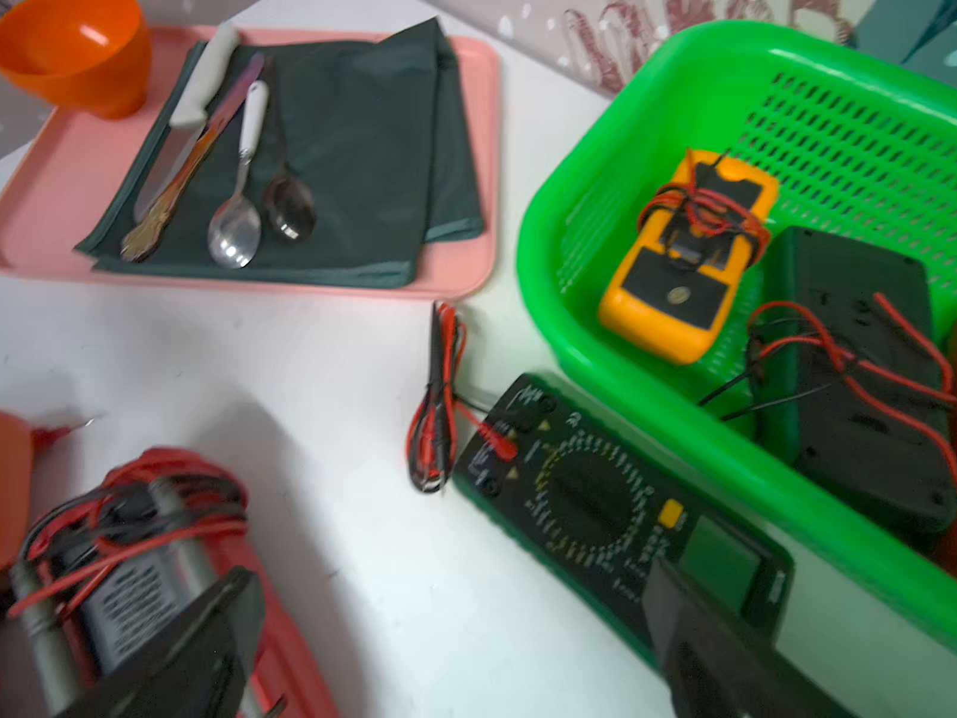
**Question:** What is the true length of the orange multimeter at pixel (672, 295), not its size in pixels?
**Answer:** Approx. 141 mm

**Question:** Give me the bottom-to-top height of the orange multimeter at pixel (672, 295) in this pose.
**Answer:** Approx. 53 mm

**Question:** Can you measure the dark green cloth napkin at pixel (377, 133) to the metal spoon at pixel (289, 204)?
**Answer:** Approx. 94 mm

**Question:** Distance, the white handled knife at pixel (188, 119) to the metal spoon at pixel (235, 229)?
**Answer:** Approx. 121 mm

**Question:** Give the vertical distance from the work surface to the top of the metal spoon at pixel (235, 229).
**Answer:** Approx. 19 mm

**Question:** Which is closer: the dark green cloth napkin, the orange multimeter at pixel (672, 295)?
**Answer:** The orange multimeter

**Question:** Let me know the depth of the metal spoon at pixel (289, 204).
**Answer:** Approx. 302 mm

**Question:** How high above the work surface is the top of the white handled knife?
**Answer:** Approx. 27 mm

